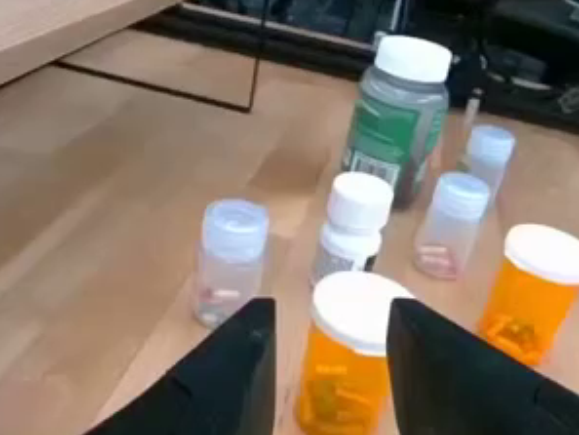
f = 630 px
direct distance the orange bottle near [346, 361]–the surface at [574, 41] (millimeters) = 900
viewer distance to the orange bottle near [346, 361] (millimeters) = 248
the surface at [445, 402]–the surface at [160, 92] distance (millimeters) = 574
